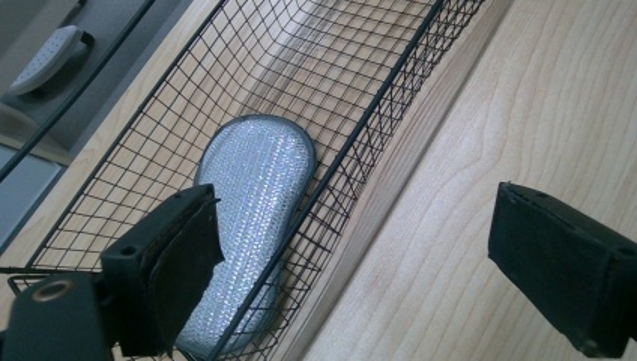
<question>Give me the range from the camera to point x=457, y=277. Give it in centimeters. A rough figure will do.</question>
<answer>Point x=457, y=277 sits about 19 cm away.</answer>
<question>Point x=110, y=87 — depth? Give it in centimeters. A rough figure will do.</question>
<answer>It's about 136 cm away.</answer>
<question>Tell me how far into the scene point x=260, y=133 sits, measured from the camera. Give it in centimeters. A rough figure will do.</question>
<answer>Roughly 25 cm from the viewpoint.</answer>
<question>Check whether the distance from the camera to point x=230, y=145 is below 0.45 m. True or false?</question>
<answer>true</answer>
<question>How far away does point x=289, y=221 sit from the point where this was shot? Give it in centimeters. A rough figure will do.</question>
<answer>Roughly 23 cm.</answer>
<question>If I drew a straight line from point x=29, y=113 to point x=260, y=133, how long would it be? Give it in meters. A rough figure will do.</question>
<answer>It's about 1.79 m.</answer>
